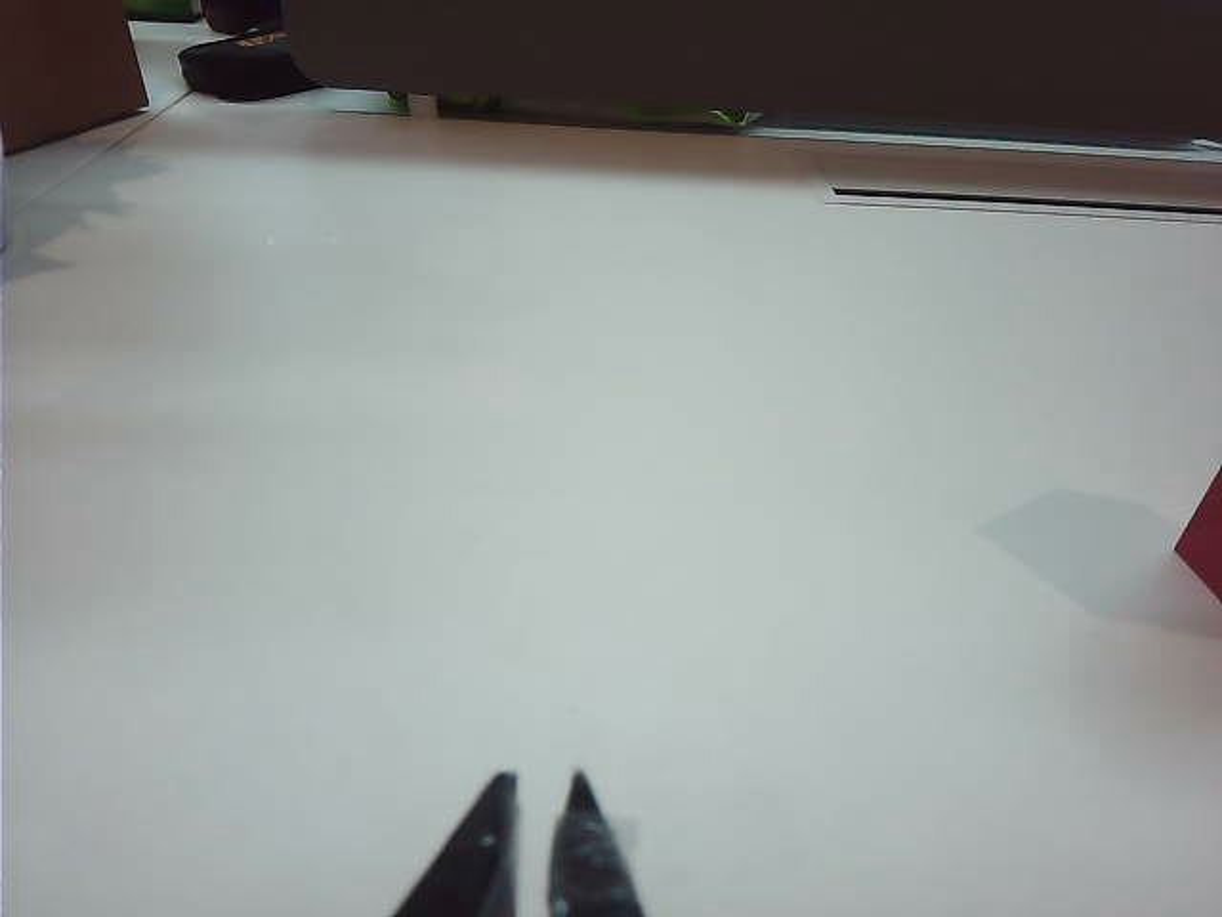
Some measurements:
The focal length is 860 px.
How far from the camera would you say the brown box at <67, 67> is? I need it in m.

0.611 metres

